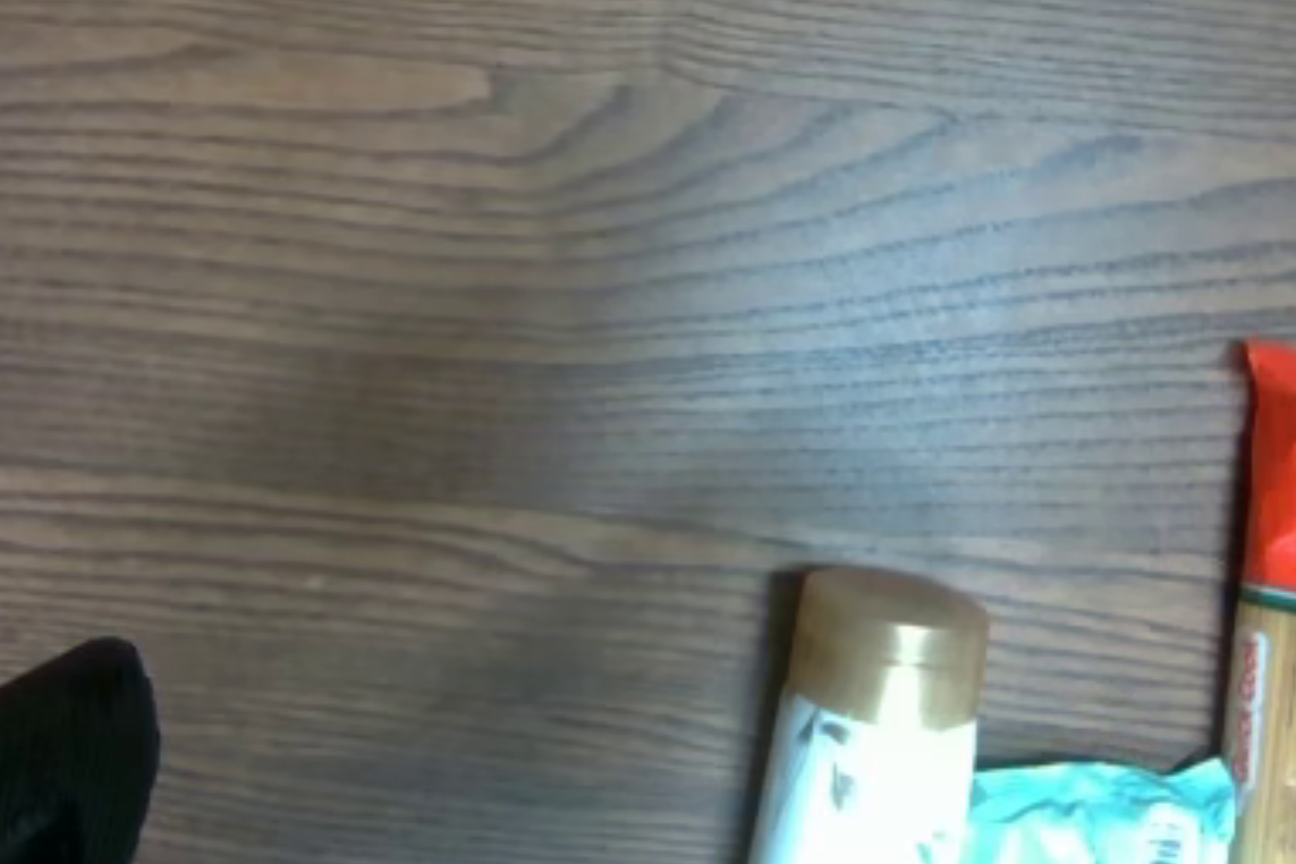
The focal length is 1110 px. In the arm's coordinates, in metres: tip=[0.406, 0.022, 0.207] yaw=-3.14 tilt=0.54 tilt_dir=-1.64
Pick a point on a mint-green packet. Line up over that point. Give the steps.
Mint-green packet: at (1097, 841)
Where the gripper would land: (679, 500)
Error right in the picture ≈ 0.107 m
Error up in the picture ≈ -0.084 m
Picture right, in the arm's axes = (cos(yaw), sin(yaw)) = (cos(-3.14), sin(-3.14)) = (-1.000, -0.002)
Picture up, in the arm's axes = (-sin(yaw), cos(yaw)) = (0.002, -1.000)
Move = error right * picture right + error up * picture up = 0.107 * (-1.000, -0.002) + (-0.084) * (0.002, -1.000) = (-0.107, 0.084) m
Goal = tip + move = (0.406, 0.022) + (-0.107, 0.084) = (0.299, 0.106) m
Length of the move = sqrt((-0.107)^2 + 0.084^2) = 0.136 m
Lined up already (within 0.02 m)? 0.136 >= 0.02, so no
